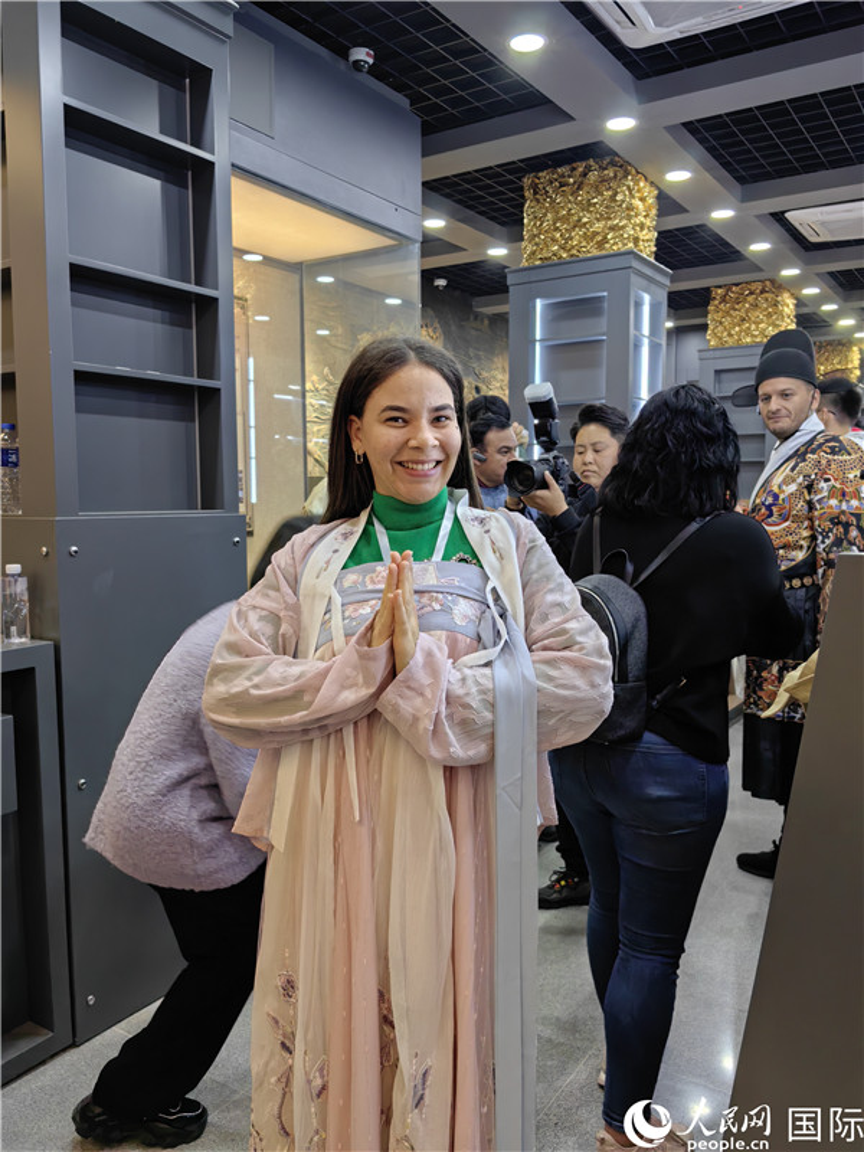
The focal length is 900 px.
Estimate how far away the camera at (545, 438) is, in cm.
270.0
